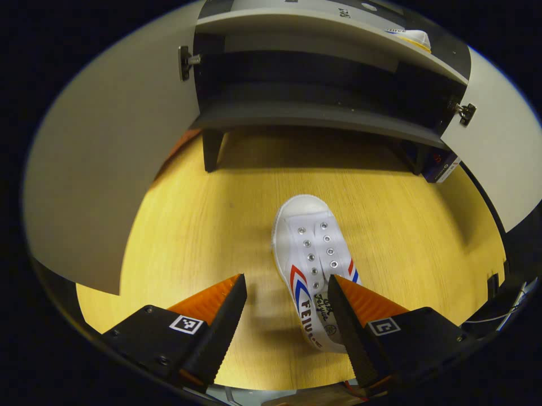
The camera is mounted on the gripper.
camera depth of the point at <215, 295>	112 mm
the point at <352, 294> z distance from camera	104 mm
the point at <207, 299> vs the point at <203, 324> farther	the point at <207, 299>
